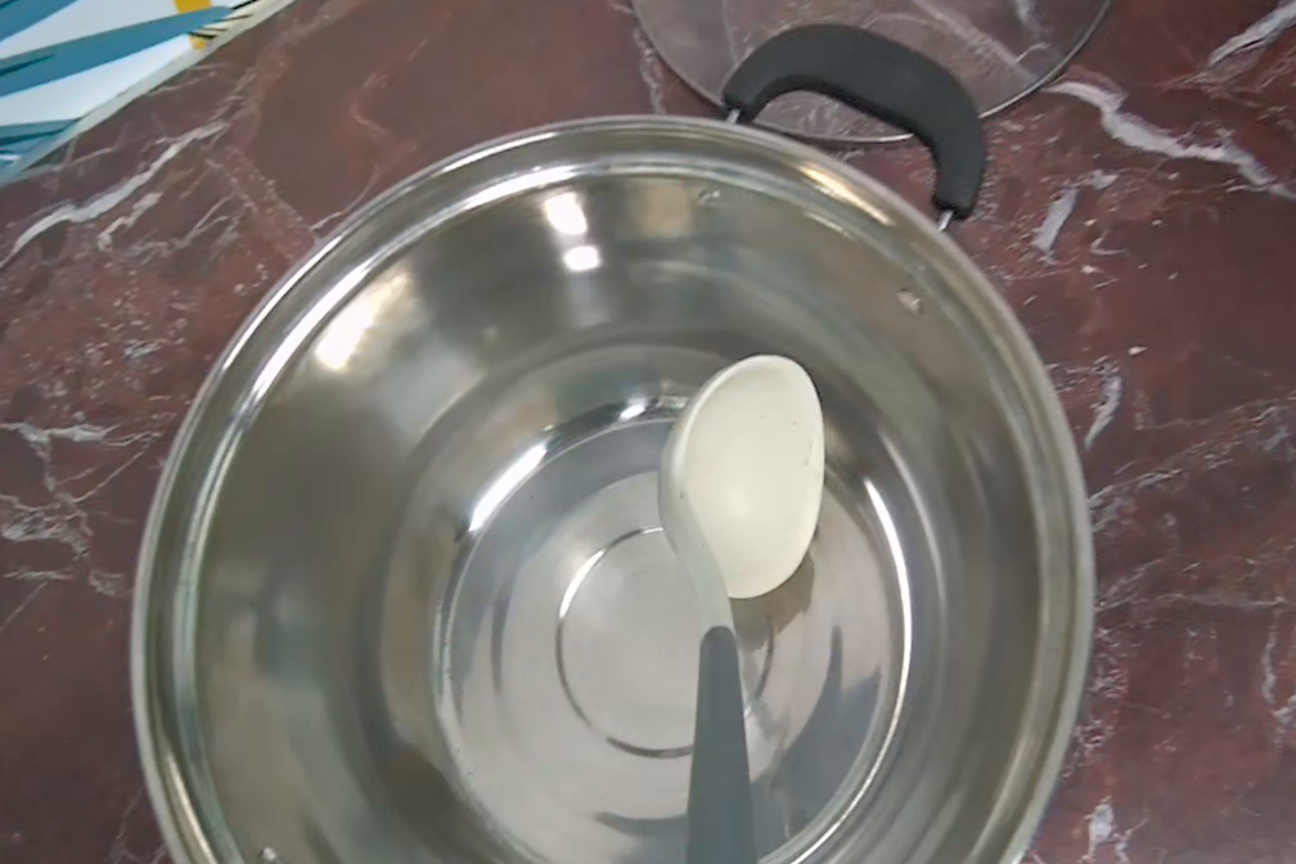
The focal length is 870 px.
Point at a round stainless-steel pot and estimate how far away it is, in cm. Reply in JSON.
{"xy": [288, 602], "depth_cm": 27.7}
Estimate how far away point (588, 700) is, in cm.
34.1
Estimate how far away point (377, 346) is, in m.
0.288
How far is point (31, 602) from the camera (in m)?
0.377
